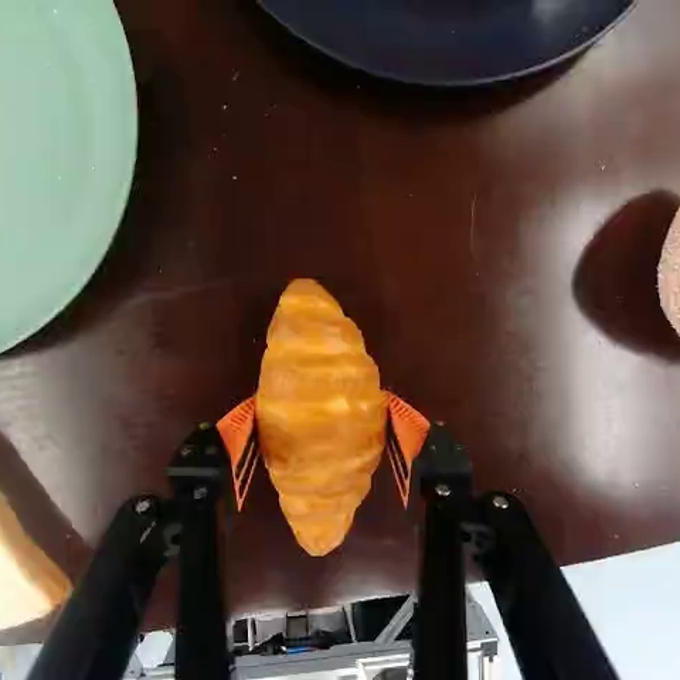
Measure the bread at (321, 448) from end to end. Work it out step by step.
Physical span ≈ 13.6 cm
Edges: (321, 288), (321, 554)
Span in the image = 554 - 288 = 266 px
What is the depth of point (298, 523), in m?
0.171
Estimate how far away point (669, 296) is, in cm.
17.0
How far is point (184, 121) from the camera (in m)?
0.175
